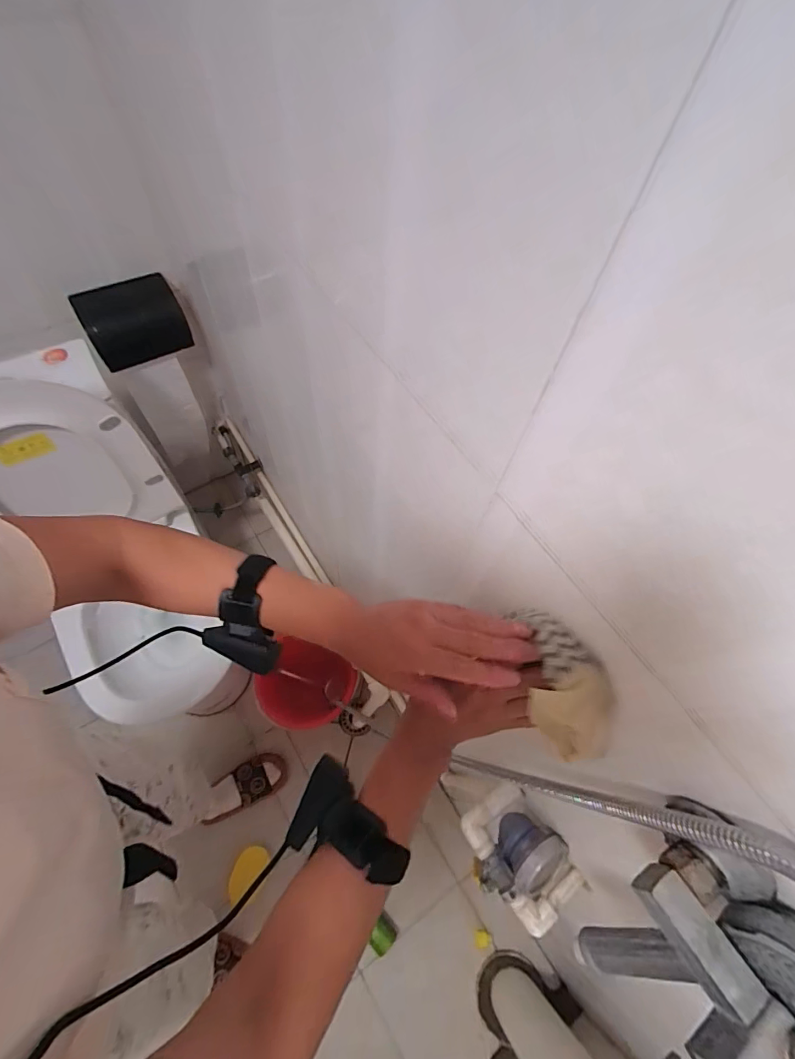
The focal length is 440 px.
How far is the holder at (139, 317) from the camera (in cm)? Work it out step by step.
Opposite edges: (86, 336), (180, 305)
True span ≈ 22.6 cm
Span in the image = sqrt((180 - 86)^2 + (336 - 305)^2) = 99 px
Distance = focal length * true span / span in the image = 440 * 22.6 / 99 = 100.4 cm
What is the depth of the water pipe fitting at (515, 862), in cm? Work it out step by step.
Opposite edges: (467, 811), (558, 920)
True span ≈ 18.2 cm
Span in the image = sqrt((558 - 467)^2 + (920 - 811)^2) = 142 px
Distance = focal length * true span / span in the image = 440 * 18.2 / 142 = 56.4 cm
